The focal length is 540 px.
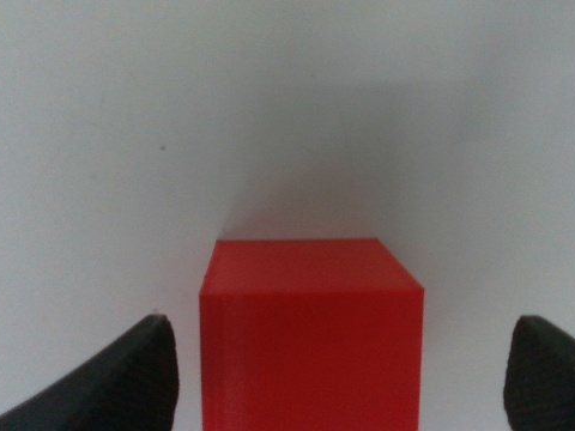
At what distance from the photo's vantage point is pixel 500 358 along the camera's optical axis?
0.180 metres

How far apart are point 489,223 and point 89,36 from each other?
0.427 ft

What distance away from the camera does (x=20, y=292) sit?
16.5 centimetres

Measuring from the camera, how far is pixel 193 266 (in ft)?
0.547

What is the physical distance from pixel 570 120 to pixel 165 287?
13.6cm

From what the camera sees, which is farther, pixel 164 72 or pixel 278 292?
pixel 164 72

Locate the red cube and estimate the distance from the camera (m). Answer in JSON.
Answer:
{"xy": [310, 329], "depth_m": 0.120}

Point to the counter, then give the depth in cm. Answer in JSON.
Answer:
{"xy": [84, 143], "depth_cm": 15.7}

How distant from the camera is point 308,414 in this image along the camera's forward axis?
125 mm

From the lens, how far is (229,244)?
16.1 cm

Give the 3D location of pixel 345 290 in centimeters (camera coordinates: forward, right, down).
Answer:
(12.0, 1.3, 1.7)

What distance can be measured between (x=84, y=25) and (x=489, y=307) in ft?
0.487

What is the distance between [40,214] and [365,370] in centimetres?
10.3

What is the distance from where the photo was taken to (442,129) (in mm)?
163

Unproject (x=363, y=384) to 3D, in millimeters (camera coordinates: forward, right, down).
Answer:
(124, 18, 39)

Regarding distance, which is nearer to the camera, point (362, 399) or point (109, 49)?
point (362, 399)

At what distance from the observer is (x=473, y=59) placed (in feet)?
0.524

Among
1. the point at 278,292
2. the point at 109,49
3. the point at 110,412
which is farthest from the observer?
the point at 109,49

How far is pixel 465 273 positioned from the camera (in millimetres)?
173
